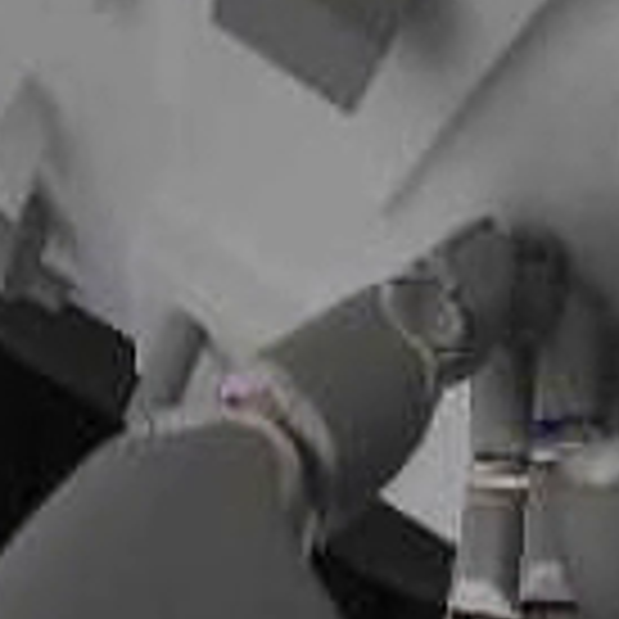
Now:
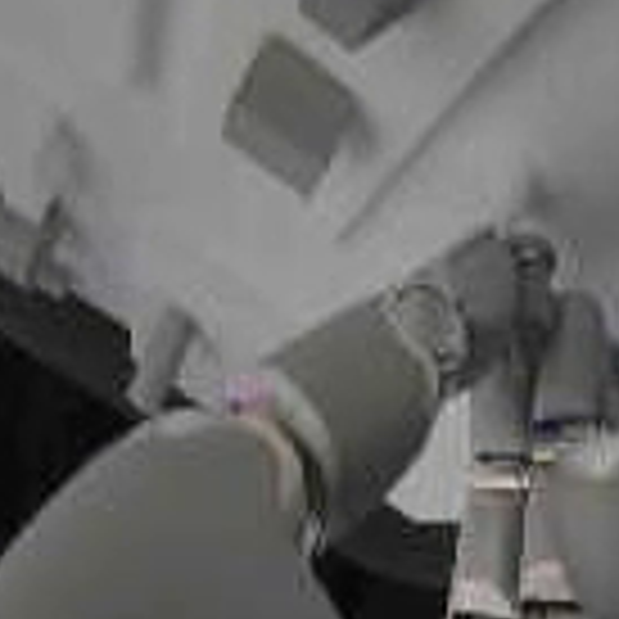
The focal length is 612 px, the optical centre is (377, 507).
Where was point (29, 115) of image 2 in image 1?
out of view
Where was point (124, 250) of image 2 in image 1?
[119, 248]
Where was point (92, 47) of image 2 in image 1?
out of view
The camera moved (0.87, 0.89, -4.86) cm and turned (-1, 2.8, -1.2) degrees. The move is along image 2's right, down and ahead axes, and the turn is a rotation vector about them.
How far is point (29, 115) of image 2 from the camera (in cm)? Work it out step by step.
Same point in image 1: out of view, so can't triangulate
Depth ≈ 17.1 cm
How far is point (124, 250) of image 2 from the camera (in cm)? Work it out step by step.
Same point in image 1: (119, 248)
Lens distortion: too large to triangulate
Depth ≈ 25.0 cm
